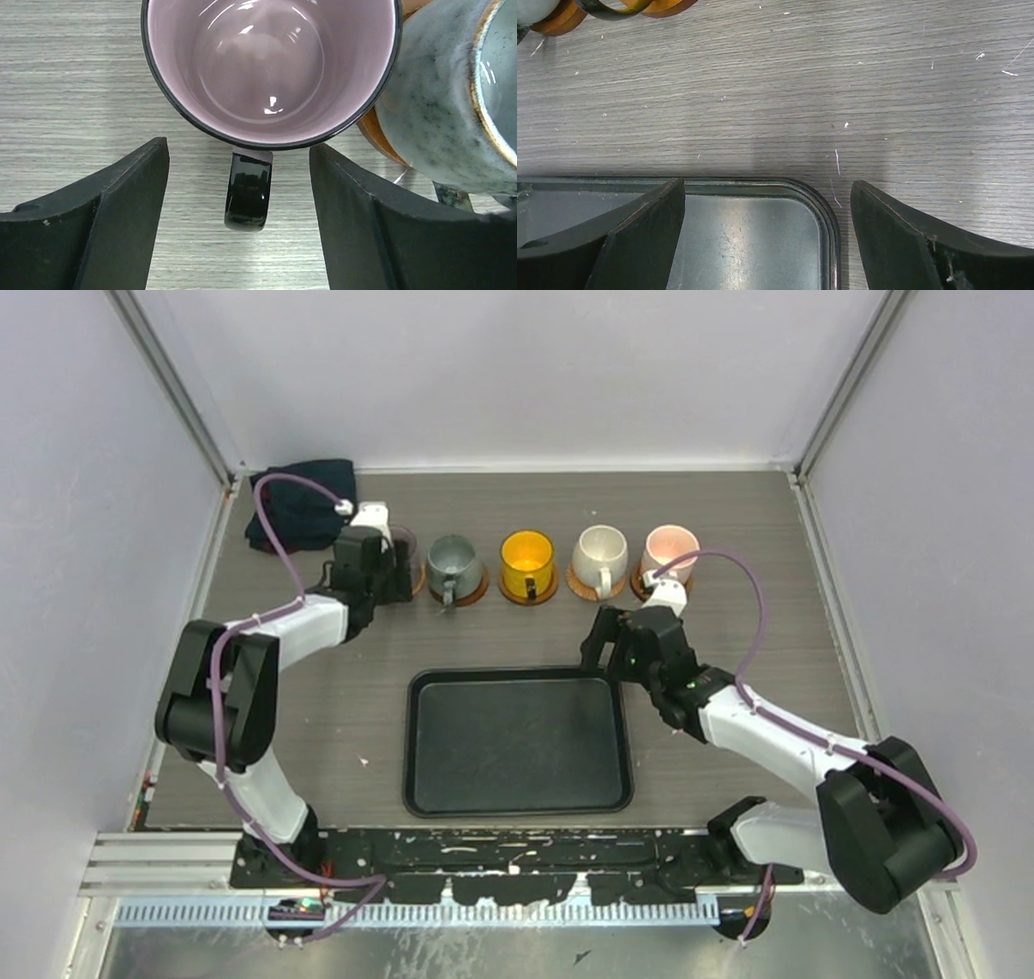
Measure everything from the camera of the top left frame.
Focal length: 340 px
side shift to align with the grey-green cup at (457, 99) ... 0.076 m to the right
